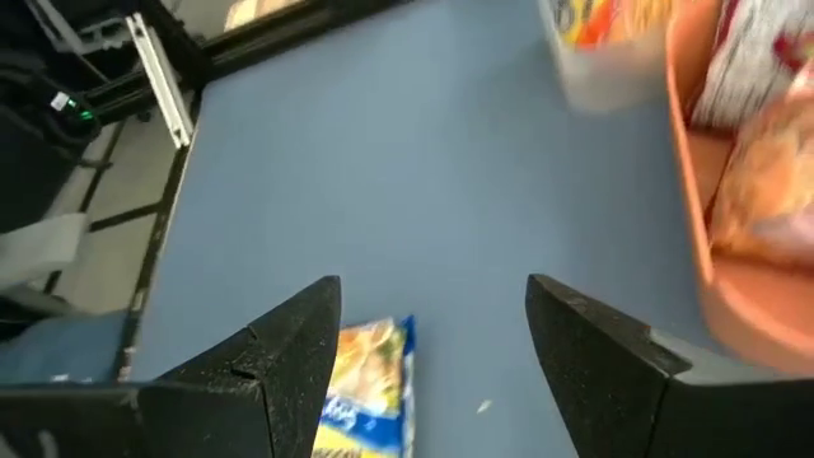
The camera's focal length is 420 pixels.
[INFO] the blue-and-yellow packet located at (358, 383) offset from gripper (L/R): Left: 37 mm
